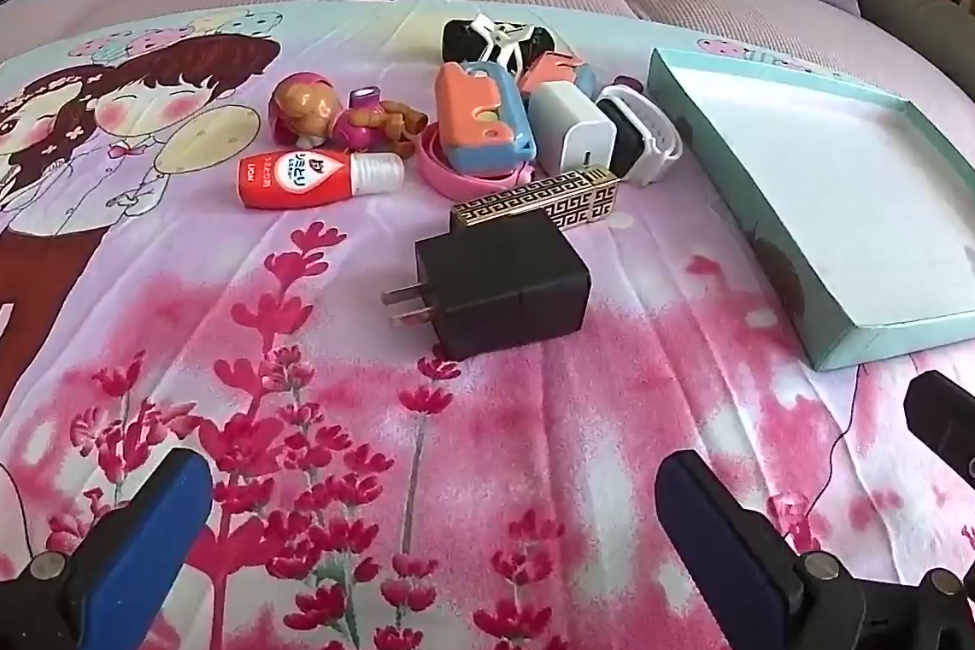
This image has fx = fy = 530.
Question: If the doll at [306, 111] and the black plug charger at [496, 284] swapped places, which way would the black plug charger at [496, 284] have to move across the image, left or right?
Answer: left

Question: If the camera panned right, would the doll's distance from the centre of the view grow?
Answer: yes

